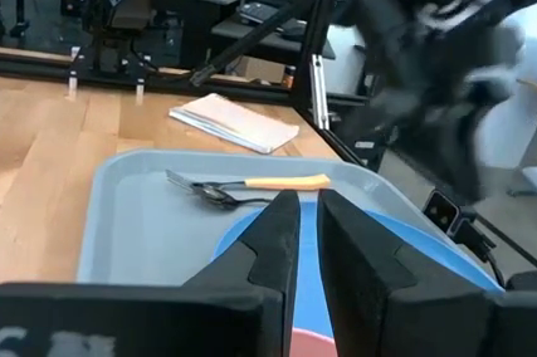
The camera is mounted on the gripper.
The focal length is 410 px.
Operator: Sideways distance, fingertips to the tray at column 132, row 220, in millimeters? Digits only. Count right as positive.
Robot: -145
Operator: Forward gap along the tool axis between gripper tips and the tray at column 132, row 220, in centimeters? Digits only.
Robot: 25
